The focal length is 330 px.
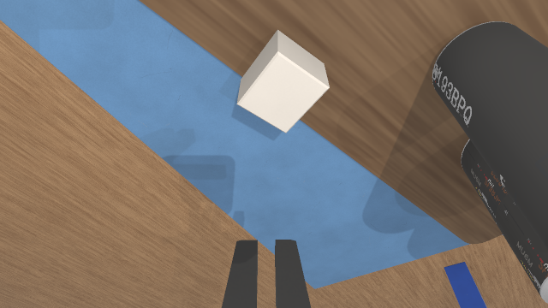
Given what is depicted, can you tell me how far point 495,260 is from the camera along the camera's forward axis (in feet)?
4.870

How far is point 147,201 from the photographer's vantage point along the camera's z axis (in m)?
1.227

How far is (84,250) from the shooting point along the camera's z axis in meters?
1.445

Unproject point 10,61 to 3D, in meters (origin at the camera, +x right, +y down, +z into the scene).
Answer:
(-0.685, -0.242, 0.860)

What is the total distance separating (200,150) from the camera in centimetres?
25.5

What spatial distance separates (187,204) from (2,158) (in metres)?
0.611

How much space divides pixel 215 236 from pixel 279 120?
1.257m

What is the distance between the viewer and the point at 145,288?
167.5 centimetres

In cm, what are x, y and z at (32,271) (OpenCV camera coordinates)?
(-114.7, 55.8, 156.8)

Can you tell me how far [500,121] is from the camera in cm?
14.4

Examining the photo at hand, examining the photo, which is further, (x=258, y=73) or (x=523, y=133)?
(x=258, y=73)

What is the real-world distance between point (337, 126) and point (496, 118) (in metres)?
0.105

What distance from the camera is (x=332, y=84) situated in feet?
0.703

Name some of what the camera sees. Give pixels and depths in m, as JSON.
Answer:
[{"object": "block", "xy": [282, 83], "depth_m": 0.179}, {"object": "can", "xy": [503, 109], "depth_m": 0.144}]

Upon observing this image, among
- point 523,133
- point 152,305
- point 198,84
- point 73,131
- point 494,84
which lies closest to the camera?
point 523,133

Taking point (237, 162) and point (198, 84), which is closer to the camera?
point (198, 84)

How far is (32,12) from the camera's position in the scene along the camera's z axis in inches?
7.39

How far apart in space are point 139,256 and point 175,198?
0.456 m
